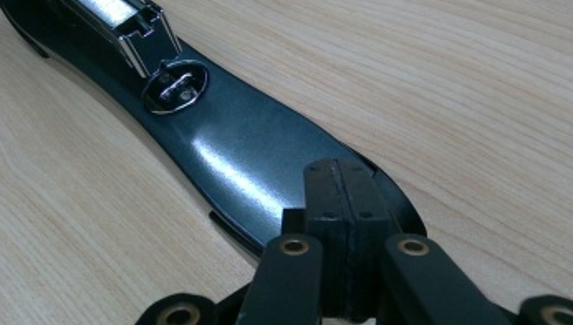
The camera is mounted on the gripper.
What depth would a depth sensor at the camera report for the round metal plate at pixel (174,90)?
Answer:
roughly 14.3 cm
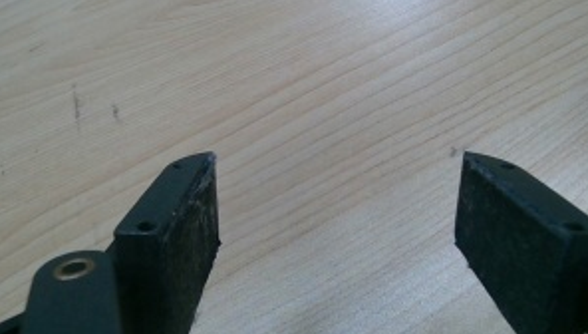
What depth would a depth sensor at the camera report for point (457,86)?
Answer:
roughly 19.2 cm
